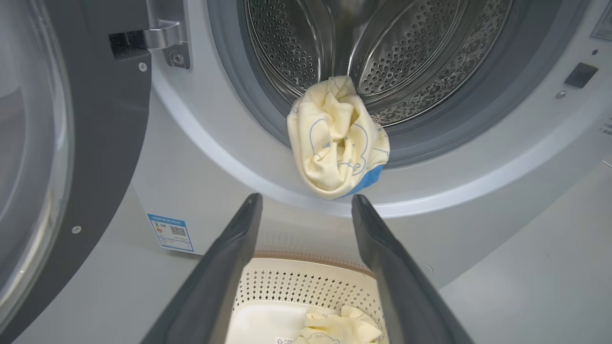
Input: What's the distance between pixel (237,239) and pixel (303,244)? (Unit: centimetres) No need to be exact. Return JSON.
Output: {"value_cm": 32}
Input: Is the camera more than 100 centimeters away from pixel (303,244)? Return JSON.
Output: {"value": false}
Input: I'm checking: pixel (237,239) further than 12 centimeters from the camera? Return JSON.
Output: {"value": false}
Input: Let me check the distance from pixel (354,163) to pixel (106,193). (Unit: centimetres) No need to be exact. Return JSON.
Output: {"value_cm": 23}
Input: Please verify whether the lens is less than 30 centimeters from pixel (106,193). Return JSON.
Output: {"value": true}
